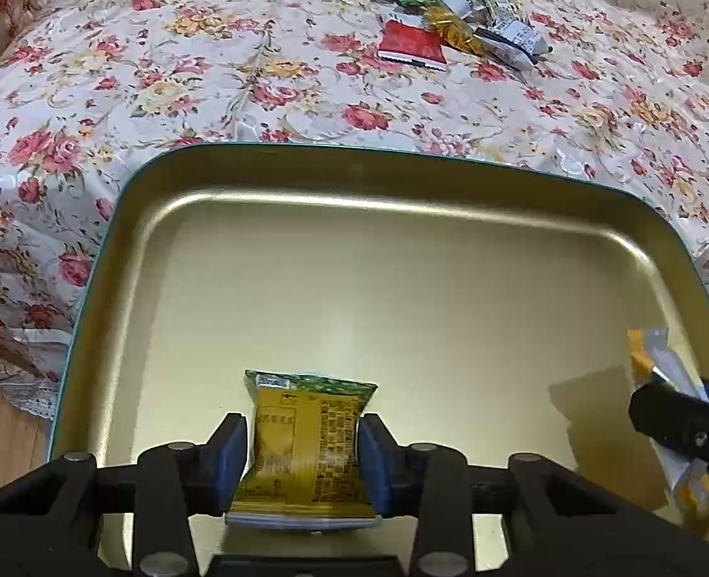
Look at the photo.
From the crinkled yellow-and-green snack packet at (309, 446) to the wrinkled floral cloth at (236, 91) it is 8.4 inches.
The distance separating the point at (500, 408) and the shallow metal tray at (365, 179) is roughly 5.1 inches.
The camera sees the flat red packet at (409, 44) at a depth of 11.8 inches.
